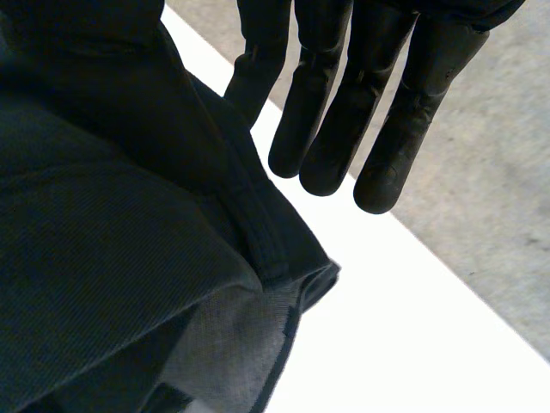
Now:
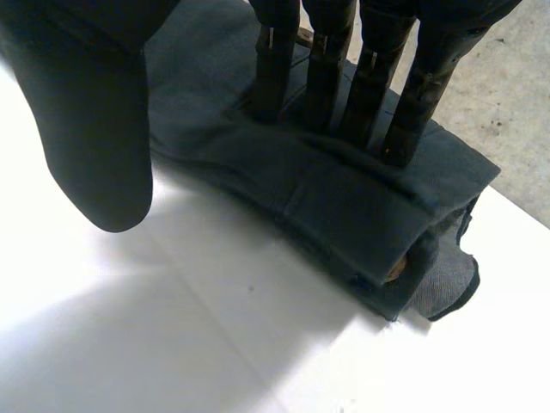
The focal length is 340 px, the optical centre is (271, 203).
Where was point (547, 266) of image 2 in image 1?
[435, 303]
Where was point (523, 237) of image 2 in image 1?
[418, 273]
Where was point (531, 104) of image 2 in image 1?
[434, 144]
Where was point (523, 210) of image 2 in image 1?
[423, 244]
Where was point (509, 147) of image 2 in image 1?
[414, 183]
